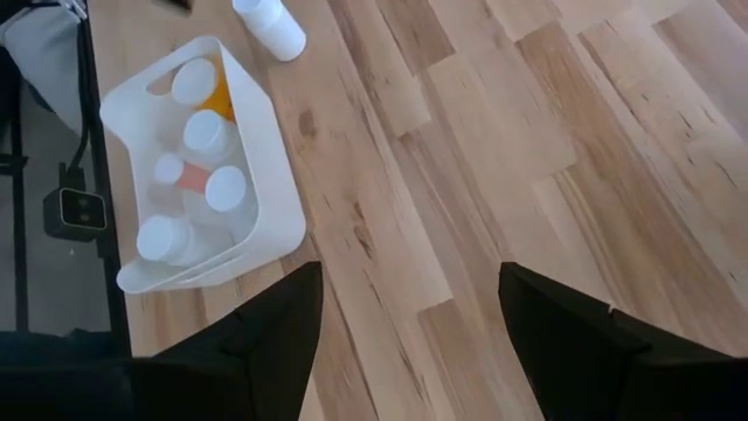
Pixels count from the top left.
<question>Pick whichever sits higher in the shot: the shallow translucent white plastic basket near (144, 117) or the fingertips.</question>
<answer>the shallow translucent white plastic basket near (144, 117)</answer>
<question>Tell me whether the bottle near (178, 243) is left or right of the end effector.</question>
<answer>left</answer>
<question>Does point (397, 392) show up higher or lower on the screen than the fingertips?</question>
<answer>lower</answer>
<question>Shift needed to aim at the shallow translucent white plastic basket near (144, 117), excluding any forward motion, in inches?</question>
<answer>left by 9.4 in / up by 0.5 in</answer>
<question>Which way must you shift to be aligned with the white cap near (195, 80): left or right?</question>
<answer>left</answer>
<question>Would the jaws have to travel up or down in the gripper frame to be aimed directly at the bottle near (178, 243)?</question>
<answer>down</answer>
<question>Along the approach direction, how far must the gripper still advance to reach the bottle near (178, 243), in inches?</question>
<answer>6.8 in</answer>
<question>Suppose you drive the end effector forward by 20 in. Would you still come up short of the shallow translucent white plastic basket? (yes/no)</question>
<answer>no</answer>
